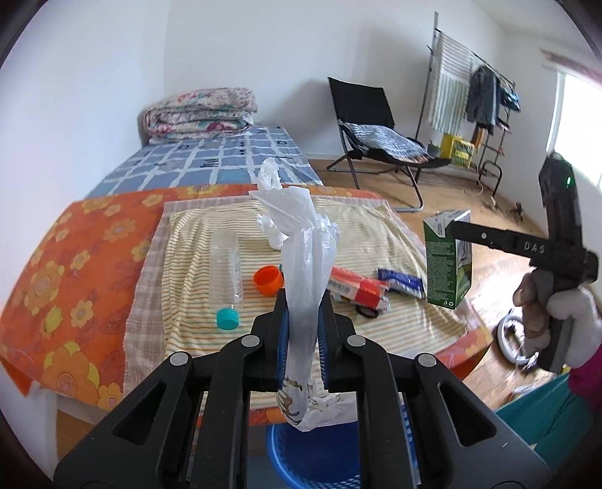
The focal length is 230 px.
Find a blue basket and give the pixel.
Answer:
(312, 451)

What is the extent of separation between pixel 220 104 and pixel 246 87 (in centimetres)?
53.3

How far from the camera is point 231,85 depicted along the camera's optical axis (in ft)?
4.810

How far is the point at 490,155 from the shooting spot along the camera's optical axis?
1930mm

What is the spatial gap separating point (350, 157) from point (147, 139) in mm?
1351

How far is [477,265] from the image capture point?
3.273ft

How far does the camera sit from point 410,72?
5.147 feet

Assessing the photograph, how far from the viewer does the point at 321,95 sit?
1649 millimetres

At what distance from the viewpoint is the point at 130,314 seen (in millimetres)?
284

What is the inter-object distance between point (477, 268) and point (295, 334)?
130.0cm

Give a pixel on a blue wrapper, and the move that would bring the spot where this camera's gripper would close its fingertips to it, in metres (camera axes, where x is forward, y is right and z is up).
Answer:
(403, 280), offset (0.278, 0.193, -0.048)

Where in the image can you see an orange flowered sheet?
(75, 263)

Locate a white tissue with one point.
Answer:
(268, 228)

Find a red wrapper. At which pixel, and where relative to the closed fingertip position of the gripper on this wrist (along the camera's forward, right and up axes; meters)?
(358, 288), offset (0.207, 0.085, -0.042)

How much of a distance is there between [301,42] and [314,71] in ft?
0.937

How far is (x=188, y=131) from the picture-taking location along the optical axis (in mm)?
1200

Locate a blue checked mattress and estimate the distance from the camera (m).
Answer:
[211,162], 0.917 m

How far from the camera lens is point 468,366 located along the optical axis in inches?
14.62

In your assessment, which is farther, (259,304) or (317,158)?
(317,158)

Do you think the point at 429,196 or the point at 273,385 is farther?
the point at 429,196

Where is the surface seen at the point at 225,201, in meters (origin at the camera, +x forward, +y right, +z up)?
(0.572, -0.196, 0.092)

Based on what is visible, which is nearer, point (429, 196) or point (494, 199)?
point (429, 196)

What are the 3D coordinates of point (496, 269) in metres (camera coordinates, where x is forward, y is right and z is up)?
(0.989, 1.134, -0.186)
